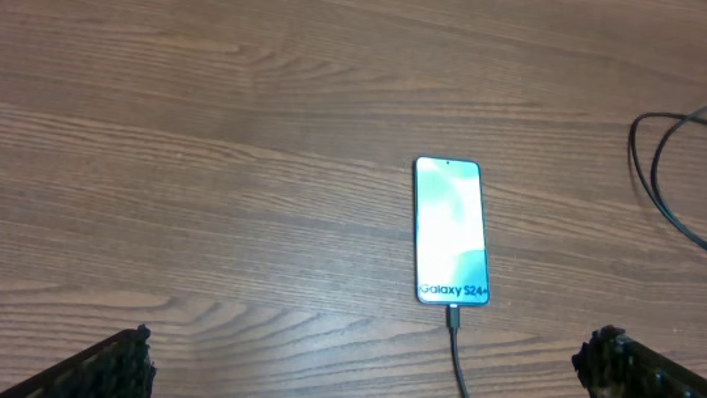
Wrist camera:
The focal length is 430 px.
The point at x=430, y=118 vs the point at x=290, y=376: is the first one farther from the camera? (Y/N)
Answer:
Y
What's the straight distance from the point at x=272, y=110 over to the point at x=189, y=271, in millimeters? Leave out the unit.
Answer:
190
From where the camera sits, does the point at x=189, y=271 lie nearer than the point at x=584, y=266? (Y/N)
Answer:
Y
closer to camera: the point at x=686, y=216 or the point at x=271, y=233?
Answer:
point at x=271, y=233
